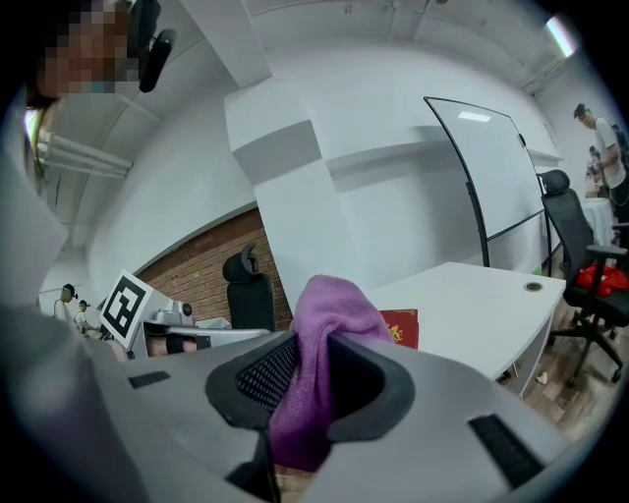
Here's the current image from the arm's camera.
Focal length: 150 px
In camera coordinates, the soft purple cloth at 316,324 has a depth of 9.8 centimeters.
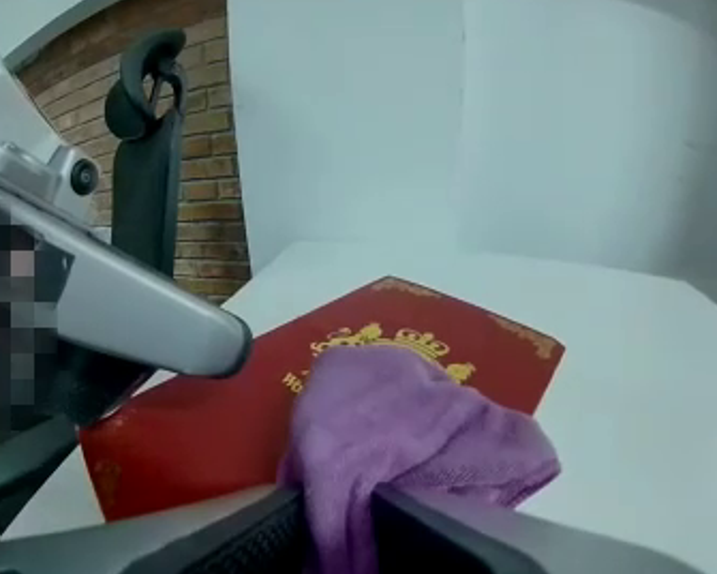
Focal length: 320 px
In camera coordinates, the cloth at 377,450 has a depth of 10.1 centimeters.
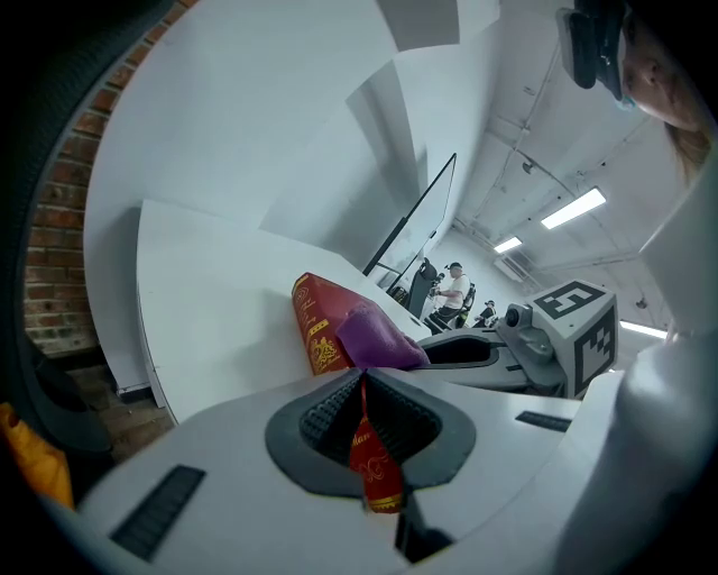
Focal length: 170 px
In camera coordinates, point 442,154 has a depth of 105.6 centimeters.
